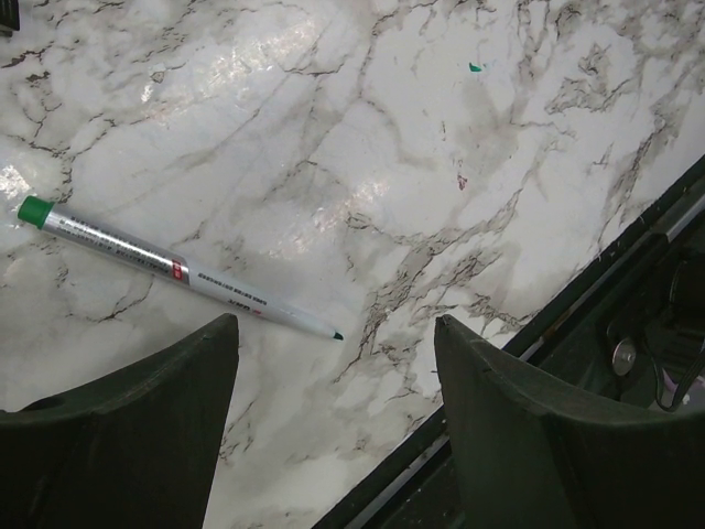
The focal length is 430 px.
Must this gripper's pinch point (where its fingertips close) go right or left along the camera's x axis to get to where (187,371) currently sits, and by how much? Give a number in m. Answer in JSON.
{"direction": "left", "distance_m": 0.034}

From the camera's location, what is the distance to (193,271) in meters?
0.172

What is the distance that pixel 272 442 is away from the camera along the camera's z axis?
20.4 centimetres

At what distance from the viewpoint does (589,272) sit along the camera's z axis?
1.016 feet

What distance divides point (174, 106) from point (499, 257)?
192 mm

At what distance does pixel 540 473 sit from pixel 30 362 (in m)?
0.169

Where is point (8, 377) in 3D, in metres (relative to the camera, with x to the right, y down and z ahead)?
(-0.122, 0.038, 0.150)

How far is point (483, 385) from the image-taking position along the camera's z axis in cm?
9.6

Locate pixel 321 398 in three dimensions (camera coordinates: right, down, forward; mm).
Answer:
(-17, 64, 214)

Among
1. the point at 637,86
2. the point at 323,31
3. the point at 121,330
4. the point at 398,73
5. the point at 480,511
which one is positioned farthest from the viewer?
the point at 637,86

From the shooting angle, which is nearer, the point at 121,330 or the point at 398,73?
the point at 121,330

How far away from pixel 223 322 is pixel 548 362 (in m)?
0.247

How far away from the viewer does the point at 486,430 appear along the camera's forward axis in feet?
0.307

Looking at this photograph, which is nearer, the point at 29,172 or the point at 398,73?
the point at 29,172

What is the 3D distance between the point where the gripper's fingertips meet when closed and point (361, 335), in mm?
73

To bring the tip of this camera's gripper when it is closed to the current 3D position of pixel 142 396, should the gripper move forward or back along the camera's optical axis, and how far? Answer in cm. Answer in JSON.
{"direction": "back", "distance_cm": 6.7}

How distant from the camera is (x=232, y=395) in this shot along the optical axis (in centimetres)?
19.1

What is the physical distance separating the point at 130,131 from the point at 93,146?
0.045ft

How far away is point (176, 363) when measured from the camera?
99 mm

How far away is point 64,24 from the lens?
0.144 meters

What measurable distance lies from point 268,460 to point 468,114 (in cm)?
20.5

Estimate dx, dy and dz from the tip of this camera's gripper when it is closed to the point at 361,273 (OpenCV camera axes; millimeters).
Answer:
(10, -17, 66)

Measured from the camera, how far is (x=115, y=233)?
156mm

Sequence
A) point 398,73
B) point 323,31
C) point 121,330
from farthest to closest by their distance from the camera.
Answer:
point 398,73
point 323,31
point 121,330

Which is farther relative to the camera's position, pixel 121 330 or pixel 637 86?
pixel 637 86

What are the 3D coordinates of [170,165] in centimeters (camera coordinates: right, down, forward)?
(-7.2, -4.0, 16.6)

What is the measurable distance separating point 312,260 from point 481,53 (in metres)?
0.147
